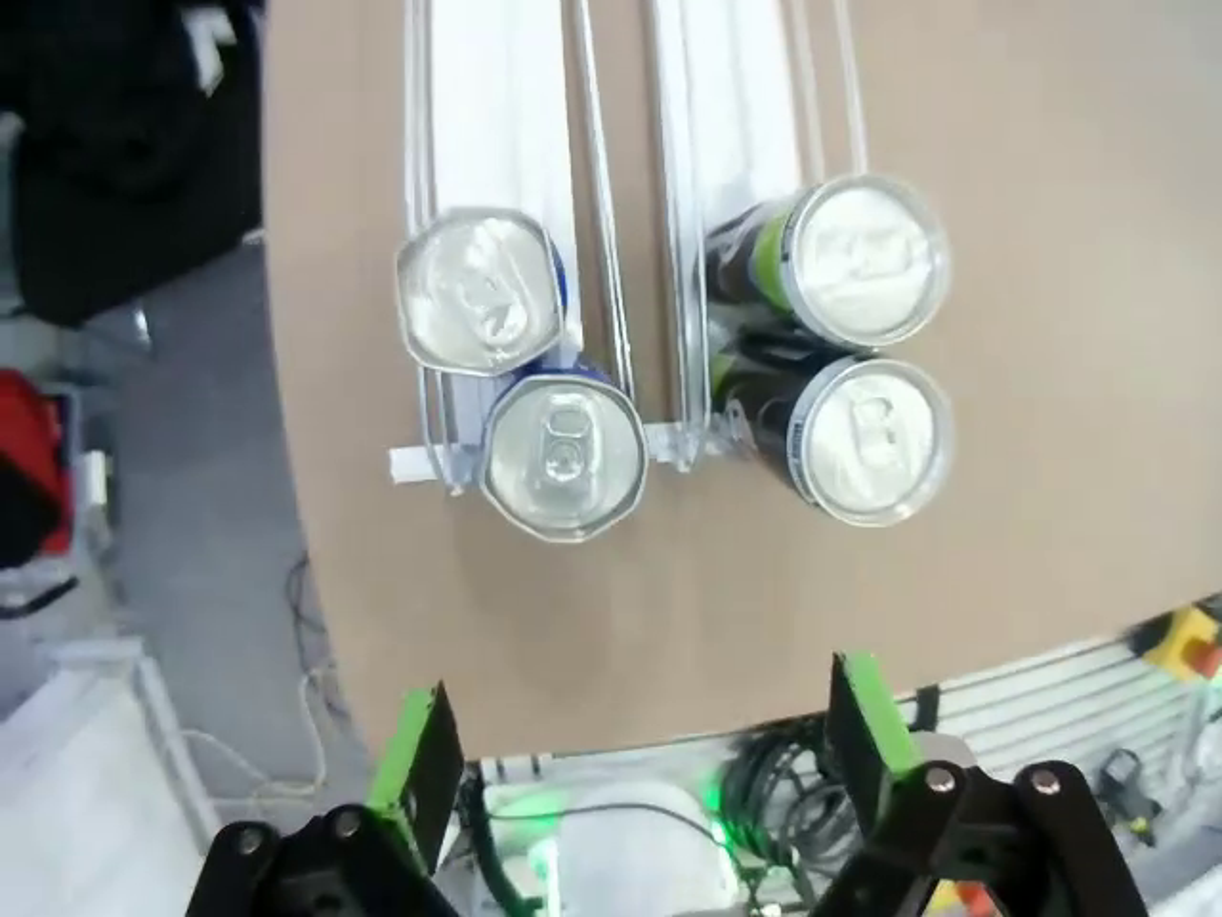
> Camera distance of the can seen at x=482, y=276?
approximately 18.5 centimeters
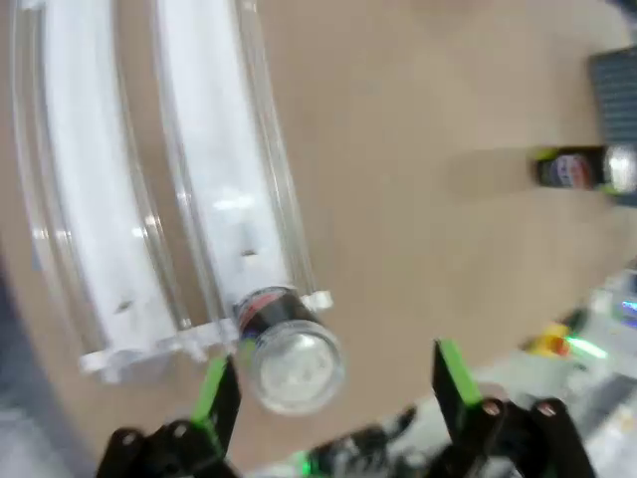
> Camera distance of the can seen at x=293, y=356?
approximately 19.1 centimeters
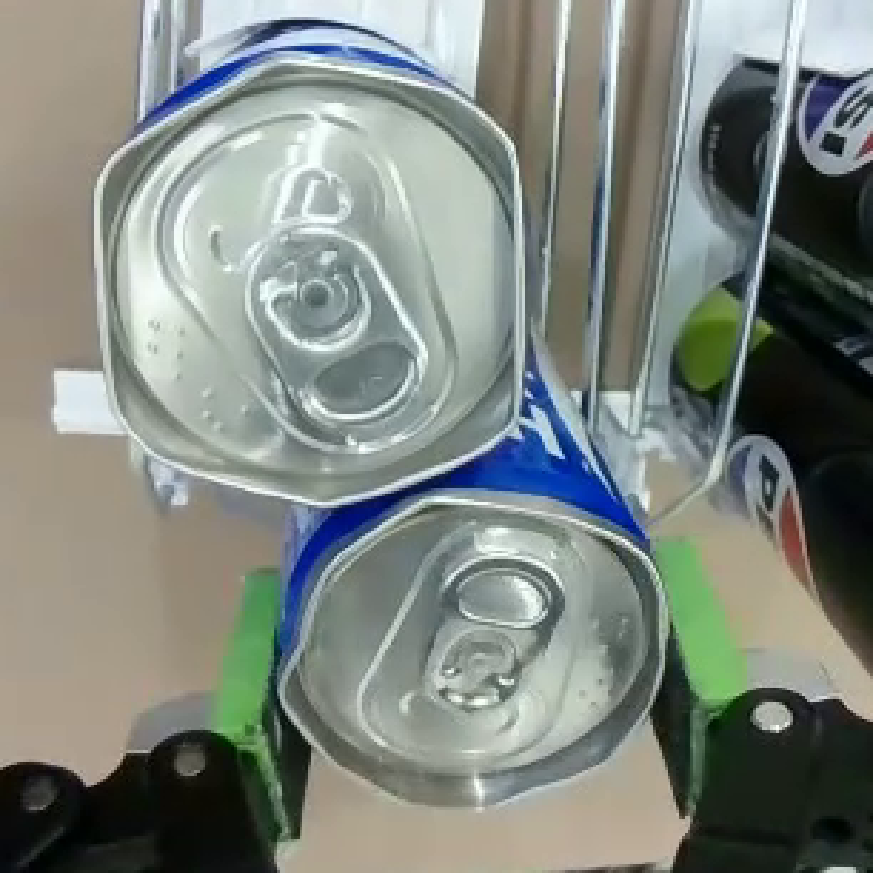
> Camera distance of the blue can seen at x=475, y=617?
approximately 11.7 centimeters
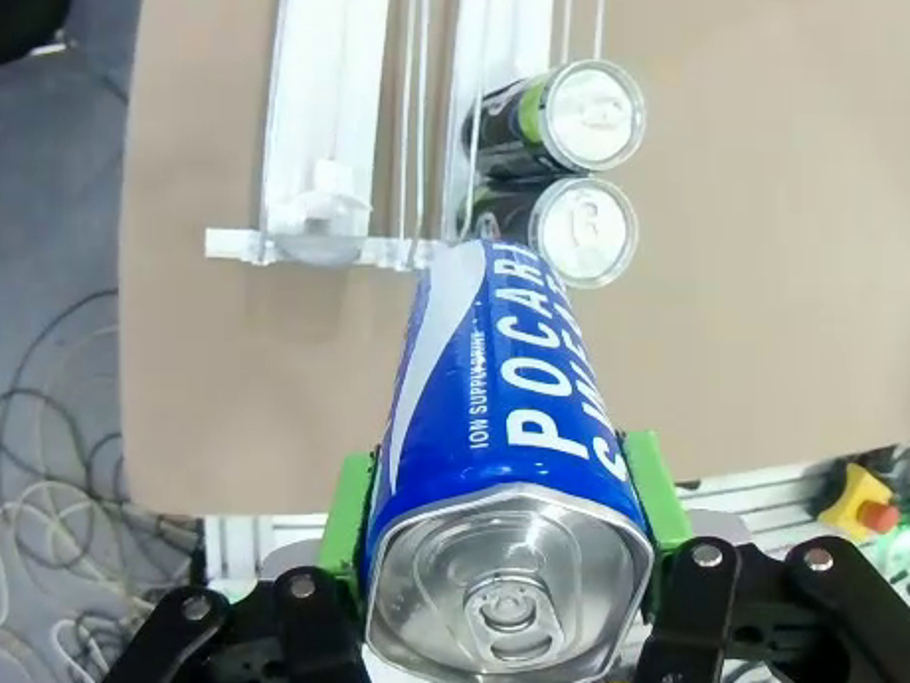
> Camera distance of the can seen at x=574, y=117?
approximately 33.9 centimeters
